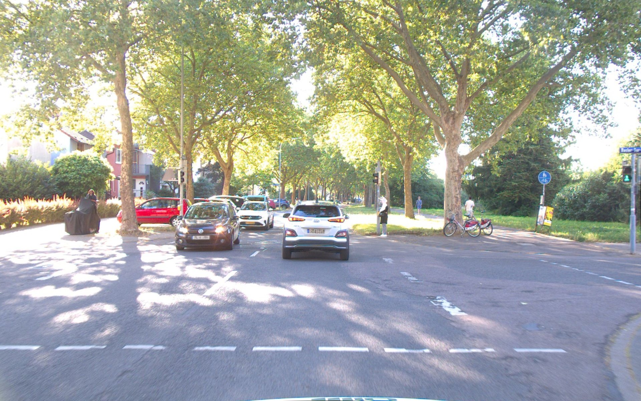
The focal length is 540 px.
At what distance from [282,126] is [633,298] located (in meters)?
35.1

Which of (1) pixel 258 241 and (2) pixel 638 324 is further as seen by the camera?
(1) pixel 258 241

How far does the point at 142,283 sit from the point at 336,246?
5.07 m

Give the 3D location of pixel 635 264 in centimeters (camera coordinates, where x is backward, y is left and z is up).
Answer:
(-1463, -842, -175)

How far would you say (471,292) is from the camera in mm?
9496

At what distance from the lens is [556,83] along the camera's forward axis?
1036 inches

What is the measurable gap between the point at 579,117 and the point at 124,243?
22.6m

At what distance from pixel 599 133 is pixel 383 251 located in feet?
55.0

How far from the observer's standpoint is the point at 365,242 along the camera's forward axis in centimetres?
2144

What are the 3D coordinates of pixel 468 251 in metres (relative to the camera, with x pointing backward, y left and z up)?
(-18.04, -4.79, -1.74)

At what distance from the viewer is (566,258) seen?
1663 centimetres

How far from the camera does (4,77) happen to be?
22.5 meters

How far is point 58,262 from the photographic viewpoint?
13790 mm

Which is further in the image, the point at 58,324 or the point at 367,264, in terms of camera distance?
the point at 367,264

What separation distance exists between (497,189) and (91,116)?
4319 cm

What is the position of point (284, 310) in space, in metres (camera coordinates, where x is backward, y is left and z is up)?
(-7.73, 0.60, -1.55)

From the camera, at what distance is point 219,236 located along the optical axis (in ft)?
53.6

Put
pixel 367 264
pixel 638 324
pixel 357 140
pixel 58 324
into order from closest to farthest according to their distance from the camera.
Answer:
1. pixel 58 324
2. pixel 638 324
3. pixel 367 264
4. pixel 357 140

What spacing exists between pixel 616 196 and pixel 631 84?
1849 cm

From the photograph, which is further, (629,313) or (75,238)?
(75,238)

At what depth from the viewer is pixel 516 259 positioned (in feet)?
50.9

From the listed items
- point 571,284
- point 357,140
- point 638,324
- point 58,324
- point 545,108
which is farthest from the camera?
point 357,140

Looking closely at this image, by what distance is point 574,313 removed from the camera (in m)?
7.79
